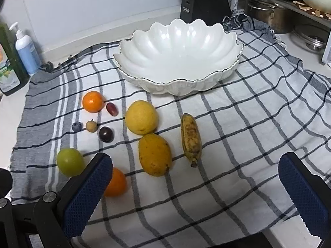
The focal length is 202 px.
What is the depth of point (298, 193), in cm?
7.8
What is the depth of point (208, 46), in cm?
51.8
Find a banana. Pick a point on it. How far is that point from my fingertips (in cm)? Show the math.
Where the fingertips would meet: at (196, 150), depth ~ 12.9 cm
Banana: at (191, 138), depth ~ 30.4 cm
Forward = object depth - fingertip depth = 30.4 - 12.9 = 17.5 cm
Right of the fingertips ~ -0.7 cm
Down from the fingertips ~ 3.0 cm
Distance = sqrt(forward**2 + right**2 + down**2) = sqrt(17.5**2 + (-0.7)**2 + 3.0**2) = 17.8 cm
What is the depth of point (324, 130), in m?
0.325
